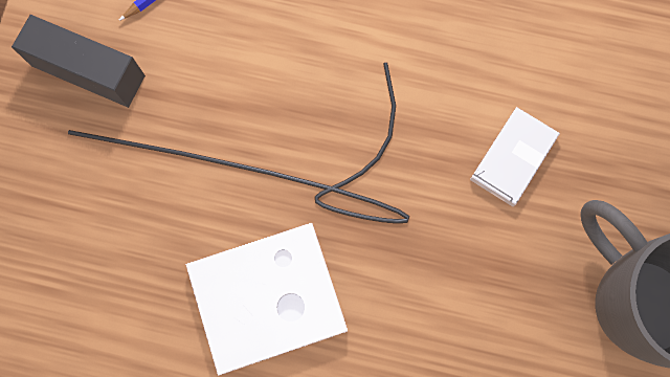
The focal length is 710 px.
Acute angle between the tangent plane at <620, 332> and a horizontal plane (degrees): 87
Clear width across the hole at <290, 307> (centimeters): 2
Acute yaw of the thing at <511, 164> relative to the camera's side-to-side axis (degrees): 56
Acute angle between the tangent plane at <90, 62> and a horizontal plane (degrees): 0
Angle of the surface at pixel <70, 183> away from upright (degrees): 90
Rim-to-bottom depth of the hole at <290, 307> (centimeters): 1
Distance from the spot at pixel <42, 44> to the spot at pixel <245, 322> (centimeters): 24
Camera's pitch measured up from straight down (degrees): 13
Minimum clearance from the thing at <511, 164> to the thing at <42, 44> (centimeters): 26
